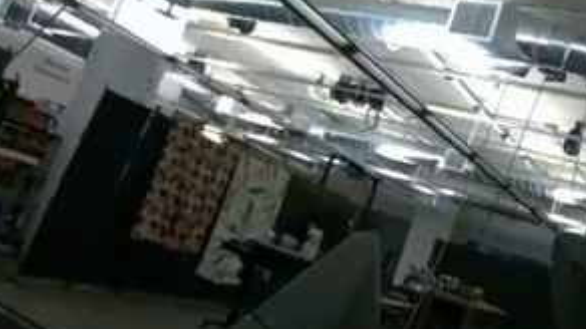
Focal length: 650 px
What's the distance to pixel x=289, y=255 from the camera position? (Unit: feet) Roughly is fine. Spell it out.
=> fourteen feet
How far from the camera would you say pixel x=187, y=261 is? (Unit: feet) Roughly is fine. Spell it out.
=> nineteen feet
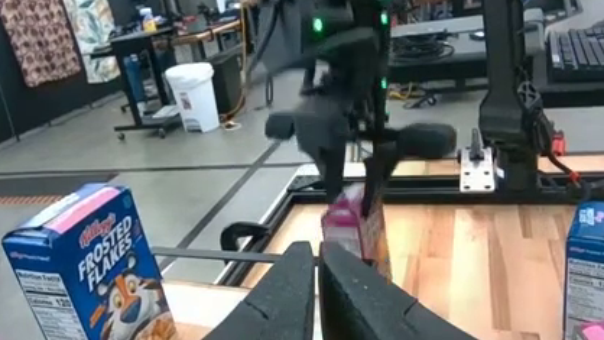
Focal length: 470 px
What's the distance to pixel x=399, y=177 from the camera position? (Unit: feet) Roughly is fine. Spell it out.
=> three feet
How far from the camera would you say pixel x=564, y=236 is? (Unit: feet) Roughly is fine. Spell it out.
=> two feet
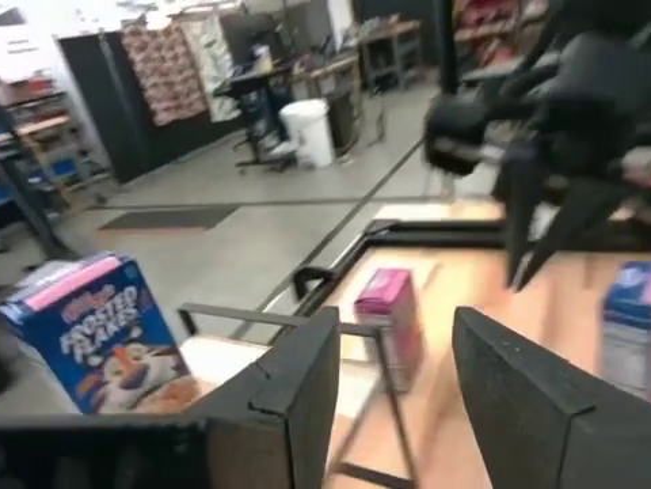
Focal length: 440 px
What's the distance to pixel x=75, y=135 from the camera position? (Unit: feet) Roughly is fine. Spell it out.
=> sixteen feet
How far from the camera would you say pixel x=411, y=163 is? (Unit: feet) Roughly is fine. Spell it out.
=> thirteen feet
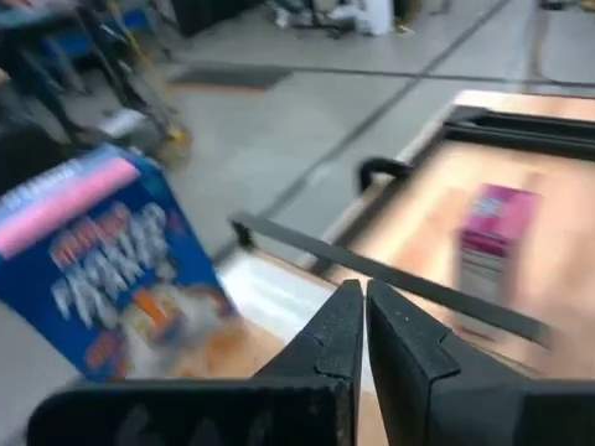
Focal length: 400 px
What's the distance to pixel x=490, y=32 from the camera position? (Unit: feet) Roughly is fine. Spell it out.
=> eleven feet
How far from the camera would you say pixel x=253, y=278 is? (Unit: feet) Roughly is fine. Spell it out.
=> one foot
